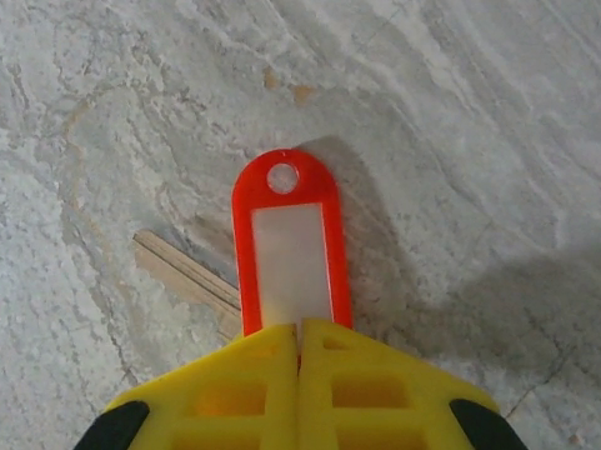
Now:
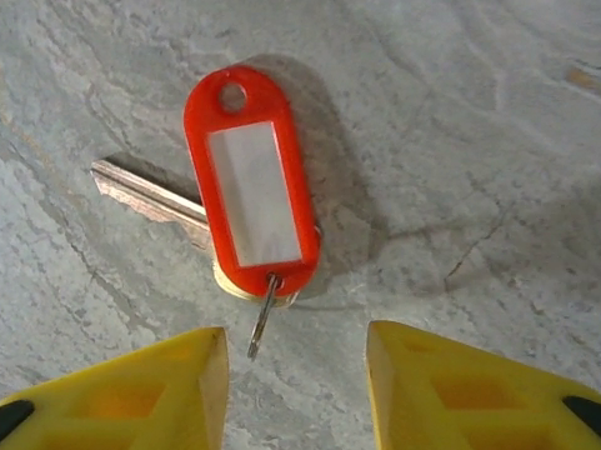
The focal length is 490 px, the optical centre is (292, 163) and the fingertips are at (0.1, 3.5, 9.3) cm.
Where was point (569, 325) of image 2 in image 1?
out of view
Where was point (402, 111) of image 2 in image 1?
[461, 239]
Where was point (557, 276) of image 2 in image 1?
out of view
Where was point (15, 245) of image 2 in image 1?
[55, 330]
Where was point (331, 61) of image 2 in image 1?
[395, 185]
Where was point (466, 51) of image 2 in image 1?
[527, 188]
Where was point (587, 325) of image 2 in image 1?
out of view
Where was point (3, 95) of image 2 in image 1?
[80, 182]
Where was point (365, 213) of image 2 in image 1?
[416, 339]
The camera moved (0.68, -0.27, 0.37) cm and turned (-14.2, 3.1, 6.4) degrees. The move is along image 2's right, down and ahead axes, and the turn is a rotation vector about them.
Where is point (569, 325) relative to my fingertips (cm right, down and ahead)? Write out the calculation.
In image 1: out of view, so can't triangulate
Depth ~ 9.9 cm
Right of the camera = (x - centre x) * depth / focal length = (569 - 292) * 9.9 / 490 = 5.6 cm
Down from the camera = (y - centre y) * depth / focal length = (325 - 163) * 9.9 / 490 = 3.3 cm
From the fingertips = (right, down, depth) - fingertips = (5.6, 3.3, 9.9) - (0.1, 3.5, 9.3) = (5.5, -0.2, 0.6) cm
Between the fingers? no
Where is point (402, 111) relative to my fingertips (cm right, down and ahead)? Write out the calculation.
In image 1: (461, 239)
Lens distortion: small
With the camera's turn undone = (461, 239) rotated by (14.2, -3.1, -6.4) degrees = (432, 99)
Parallax in x = 432 - 402 = 30 px
Pixels from centre = 432 - 292 = 140 px
Depth = (focal length * move right - pixels from centre * move ahead) / parallax = (490 * 0.68 - 140 * 0.37) / 30 = (333.2 - 51.8) / 30 = 281.4 / 30 = 9.4 cm
Right of the camera = (x - centre x) * depth / focal length = (402 - 292) * 9.4 / 490 = 2.1 cm
Down from the camera = (y - centre y) * depth / focal length = (111 - 163) * 9.4 / 490 = -1.0 cm
From the fingertips = (right, down, depth) - fingertips = (2.1, -1.0, 9.4) - (0.1, 3.5, 9.3) = (2.0, -4.5, 0.1) cm
Between the fingers? no
